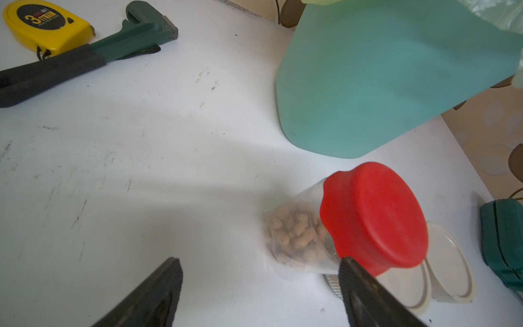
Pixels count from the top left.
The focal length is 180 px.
How far ahead along the tool axis is the red lid at pixel (371, 215) from the TCP?

0.022 m.

Along the gripper's forward direction, how far do the fingertips have left to the mint-green bin at pixel (382, 63)?

0.117 m.

Shift needed to aim at the mint-green bin at pixel (382, 63), excluding any forward motion?

0.106 m to the right; 0.089 m up.

Is the red lid at pixel (371, 215) located on the left relative to the gripper in this image?

No.

Gripper-frame vertical error to the red lid at pixel (371, 215)?

0.013 m up.

